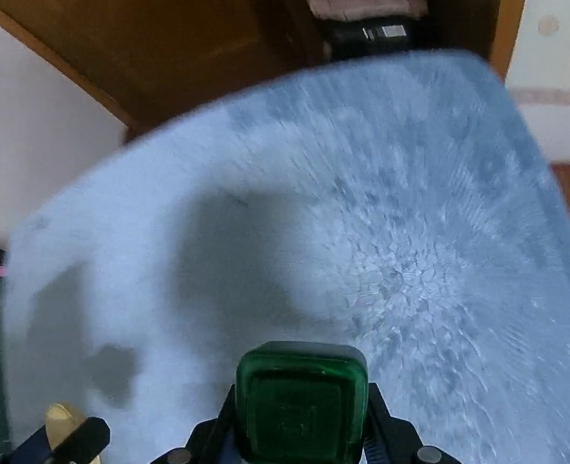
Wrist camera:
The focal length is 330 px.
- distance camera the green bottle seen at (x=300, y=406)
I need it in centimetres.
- approximately 7.9 centimetres
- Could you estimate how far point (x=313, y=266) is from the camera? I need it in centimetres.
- approximately 22.2 centimetres
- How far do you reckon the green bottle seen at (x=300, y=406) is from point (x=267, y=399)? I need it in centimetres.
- approximately 0.9 centimetres
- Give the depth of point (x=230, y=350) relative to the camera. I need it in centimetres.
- approximately 22.0 centimetres
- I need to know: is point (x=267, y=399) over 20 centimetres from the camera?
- no
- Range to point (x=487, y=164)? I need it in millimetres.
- approximately 208 millimetres
